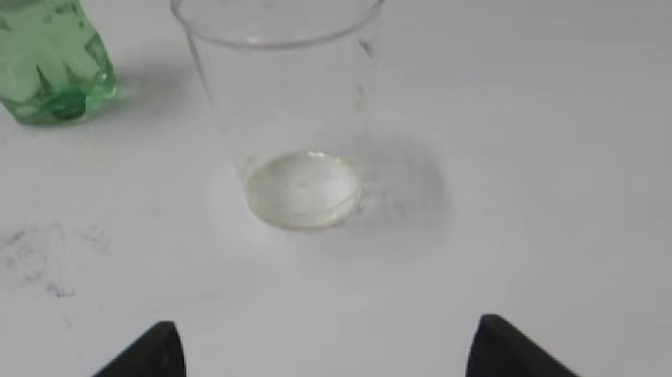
If the wrist camera were remounted upside down, on which side of the gripper would the bottle near (49, 68) show up in its photos, right or left? right
If the bottle near (49, 68) is tapped gently on its left side as the camera sees it, so it shifts a bit, are the cup and the bottle near (49, 68) further apart or closer together afterwards? closer together
Relative to the bottle near (49, 68), does the cup belong to the foreground or the background of the shot? the foreground
Sorting items by how far they are from the camera, closest first, does the cup come after the bottle near (49, 68)? no
